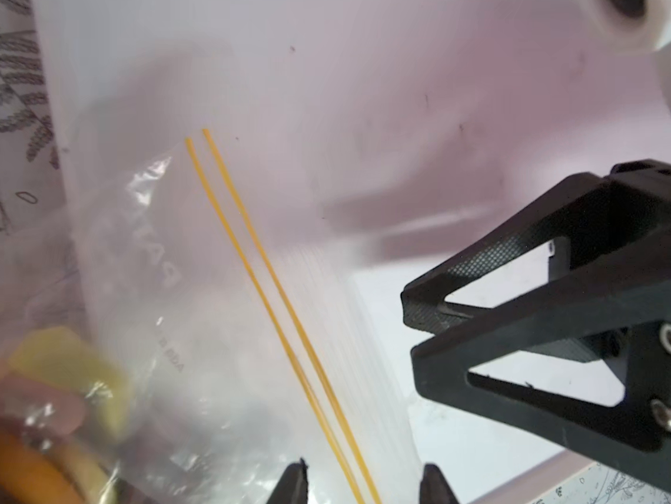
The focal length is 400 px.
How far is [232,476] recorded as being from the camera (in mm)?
152

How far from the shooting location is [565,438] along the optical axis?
0.109 metres

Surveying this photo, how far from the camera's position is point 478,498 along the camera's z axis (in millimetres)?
214

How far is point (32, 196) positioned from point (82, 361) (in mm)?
48

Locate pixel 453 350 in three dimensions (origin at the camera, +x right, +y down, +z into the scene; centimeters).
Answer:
(3.4, 2.7, 11.1)

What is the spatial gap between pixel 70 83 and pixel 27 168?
0.092 feet

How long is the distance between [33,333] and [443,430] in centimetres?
17.3

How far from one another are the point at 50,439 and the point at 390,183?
0.453 feet

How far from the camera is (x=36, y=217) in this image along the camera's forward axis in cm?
12.5

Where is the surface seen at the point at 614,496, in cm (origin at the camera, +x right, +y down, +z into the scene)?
(21.5, 17.5, 28.4)

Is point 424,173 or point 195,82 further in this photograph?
point 424,173

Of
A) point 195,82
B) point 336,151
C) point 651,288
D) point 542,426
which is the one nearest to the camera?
point 651,288

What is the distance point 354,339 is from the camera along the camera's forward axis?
0.168 m

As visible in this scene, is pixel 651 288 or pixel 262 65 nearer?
pixel 651 288

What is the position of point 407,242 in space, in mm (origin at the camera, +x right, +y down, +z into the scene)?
(33, -4, 173)

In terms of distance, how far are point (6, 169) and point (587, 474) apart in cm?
35.2

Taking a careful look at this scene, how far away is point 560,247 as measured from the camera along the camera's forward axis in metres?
0.131

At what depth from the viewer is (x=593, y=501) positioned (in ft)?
0.892

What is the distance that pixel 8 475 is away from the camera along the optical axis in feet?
0.372

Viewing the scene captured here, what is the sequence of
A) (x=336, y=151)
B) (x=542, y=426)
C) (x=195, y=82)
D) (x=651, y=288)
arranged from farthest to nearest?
(x=336, y=151), (x=195, y=82), (x=542, y=426), (x=651, y=288)

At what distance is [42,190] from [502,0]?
198mm

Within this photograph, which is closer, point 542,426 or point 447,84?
point 542,426

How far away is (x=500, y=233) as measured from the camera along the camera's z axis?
128mm
